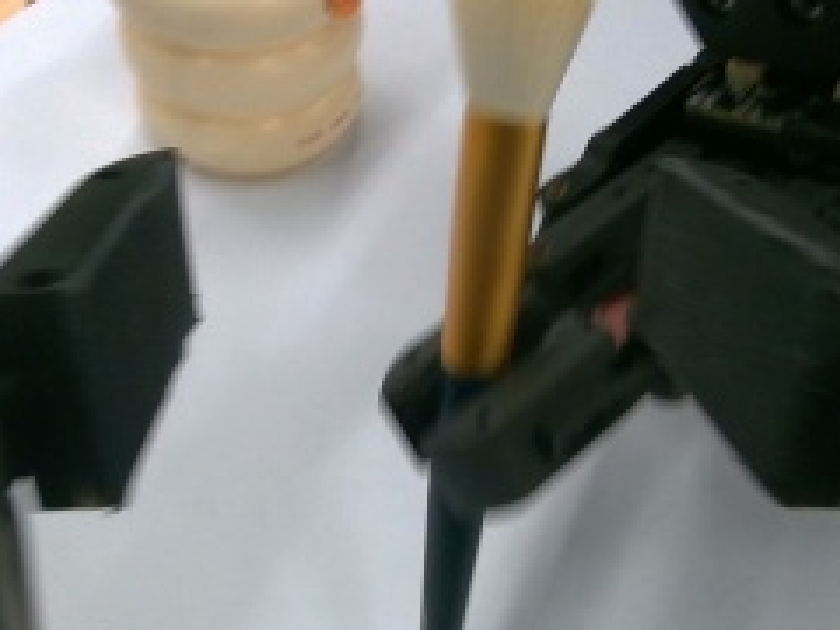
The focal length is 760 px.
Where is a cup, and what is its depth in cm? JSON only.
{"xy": [274, 92], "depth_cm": 30.3}
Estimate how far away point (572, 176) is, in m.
0.186
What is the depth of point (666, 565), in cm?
24.5
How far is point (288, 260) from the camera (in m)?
0.314
